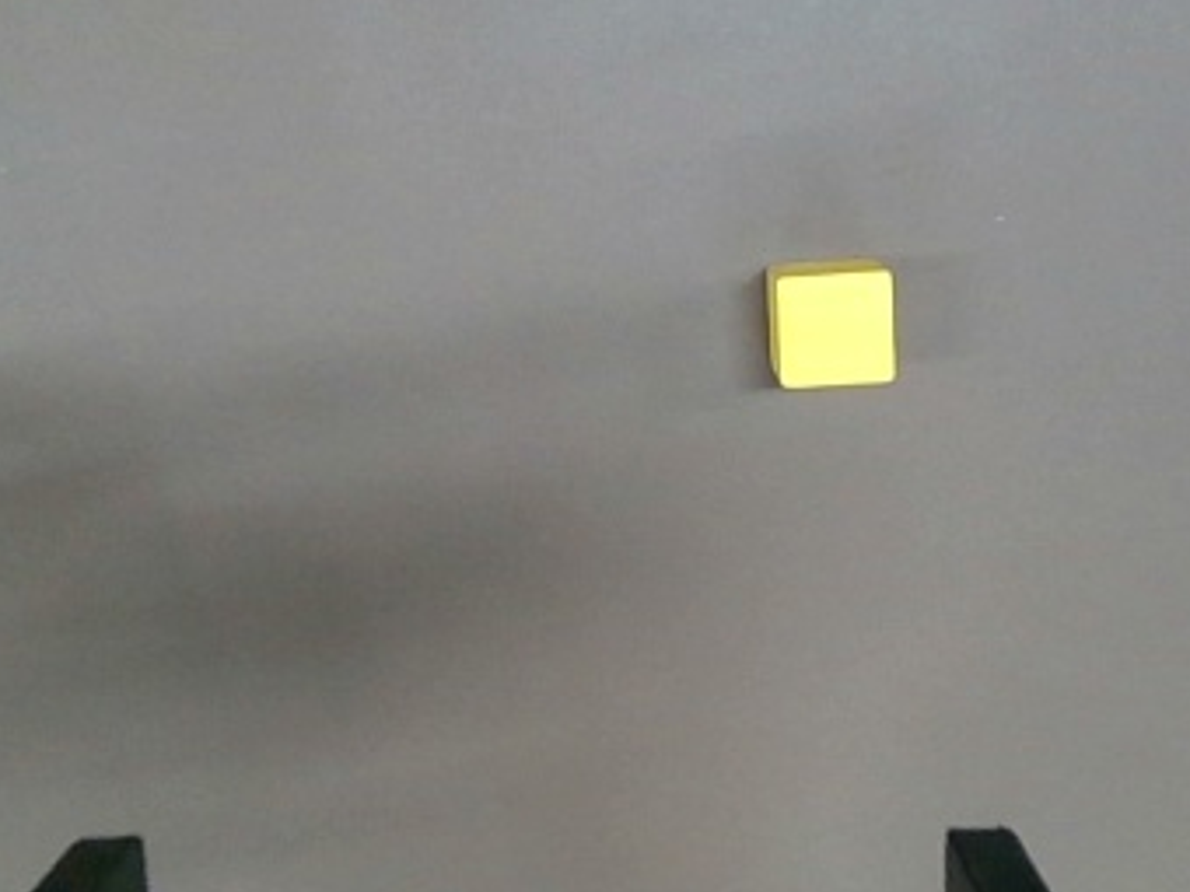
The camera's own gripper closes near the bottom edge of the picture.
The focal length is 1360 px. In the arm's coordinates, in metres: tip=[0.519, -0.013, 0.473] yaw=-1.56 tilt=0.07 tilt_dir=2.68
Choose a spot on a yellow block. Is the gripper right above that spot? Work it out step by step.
Yellow block: at (831, 323)
Spot straight below the gripper: (638, 309)
Gap right in the picture ≈ 0.084 m
Gap up in the picture ≈ 0.000 m
Picture right, in the arm's axes = (cos(yaw), sin(yaw)) = (cos(-1.56), sin(-1.56)) = (0.011, -1.000)
Picture up, in the arm's axes = (-sin(yaw), cos(yaw)) = (1.000, 0.011)
Move = gap right × picture right + gap up × picture up = 0.084 × (0.011, -1.000) + 0.000 × (1.000, 0.011) = (0.001, -0.084) m
Goal = tip + move = (0.519, -0.013) + (0.001, -0.084) = (0.520, -0.097) m
Distance to move = √(0.001² + (-0.084)²) = 0.084 m
Lined up (within 0.02 m)? 0.084 ≥ 0.02, so no
